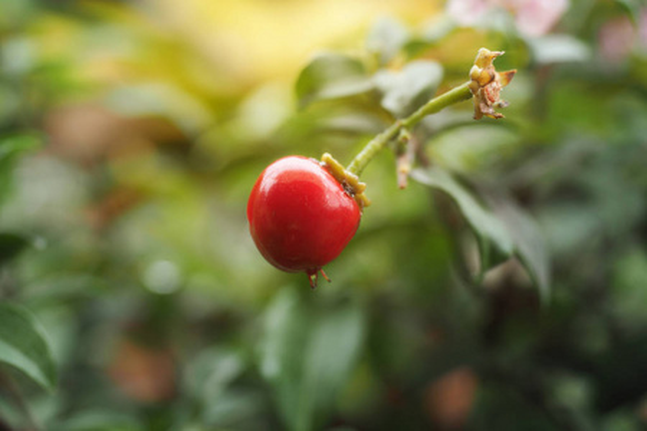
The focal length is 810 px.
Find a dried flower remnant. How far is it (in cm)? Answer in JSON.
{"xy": [488, 84], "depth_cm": 7.5}
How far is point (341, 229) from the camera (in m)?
0.08
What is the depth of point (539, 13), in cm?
11.2
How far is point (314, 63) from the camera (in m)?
0.10
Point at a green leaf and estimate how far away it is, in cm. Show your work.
Location: (495, 227)
Edges: (427, 168), (548, 275)
Apparent size = √((548 - 427)² + (275 - 168)²) = 162 px
Actual size ≈ 1.9 cm
Distance = focal length × actual size / apparent size = 810 × 1.9 / 162 = 9.5 cm
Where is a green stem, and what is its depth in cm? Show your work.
Location: (407, 124)
Edges: (347, 168), (469, 82)
Apparent size = √((469 - 347)² + (168 - 82)²) = 149 px
Actual size ≈ 1.4 cm
Distance = focal length × actual size / apparent size = 810 × 1.4 / 149 = 7.6 cm
